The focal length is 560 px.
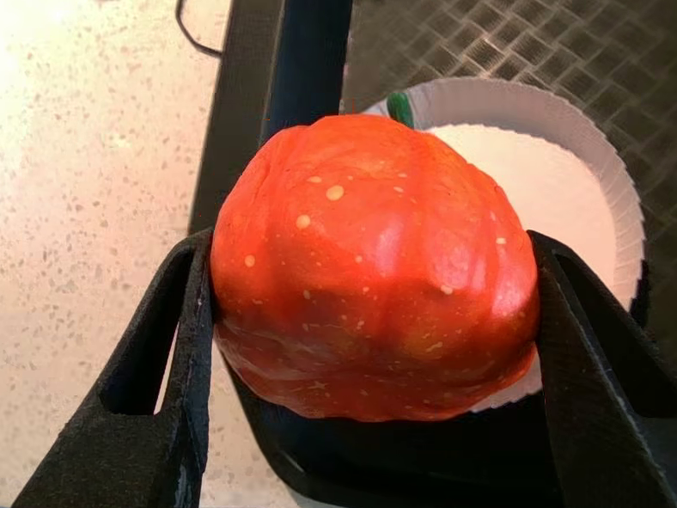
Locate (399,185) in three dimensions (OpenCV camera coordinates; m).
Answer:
(0.010, -0.012, 0.095)

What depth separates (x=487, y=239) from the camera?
0.325 feet

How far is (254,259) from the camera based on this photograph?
9.8 cm

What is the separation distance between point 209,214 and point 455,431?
11.6cm

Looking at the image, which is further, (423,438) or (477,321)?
(423,438)

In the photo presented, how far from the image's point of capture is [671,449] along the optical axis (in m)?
0.072

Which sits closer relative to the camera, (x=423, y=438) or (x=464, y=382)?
(x=464, y=382)

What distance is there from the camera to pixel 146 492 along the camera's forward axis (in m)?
0.066

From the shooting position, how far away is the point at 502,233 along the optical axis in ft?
0.335

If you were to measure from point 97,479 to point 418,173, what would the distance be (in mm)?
68

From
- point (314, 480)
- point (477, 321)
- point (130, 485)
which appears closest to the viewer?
point (130, 485)

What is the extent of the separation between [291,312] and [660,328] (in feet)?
0.433

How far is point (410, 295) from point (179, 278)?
0.045 metres

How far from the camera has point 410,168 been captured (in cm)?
9.8

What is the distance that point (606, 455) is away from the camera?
0.262 feet

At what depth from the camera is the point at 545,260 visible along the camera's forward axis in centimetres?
10.8

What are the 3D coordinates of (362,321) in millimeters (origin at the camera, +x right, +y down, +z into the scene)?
(4, 11, 90)
